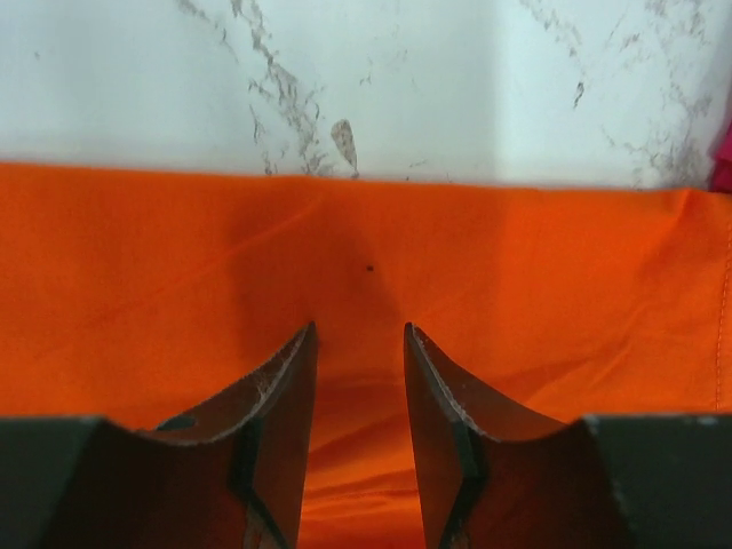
<question>I'd like the distance from the camera to the spot at 25,96. Reply in plain English.</question>
<answer>From the viewpoint of this photo, the spot at 25,96 is 120 mm away.</answer>
<question>I'd like the distance from the camera to the orange cloth at 360,329. Reply in plain English.</question>
<answer>From the viewpoint of this photo, the orange cloth at 360,329 is 156 mm away.</answer>
<question>I'd like the distance from the camera to the spot at 486,24. Reply in plain English.</question>
<answer>From the viewpoint of this photo, the spot at 486,24 is 153 mm away.</answer>
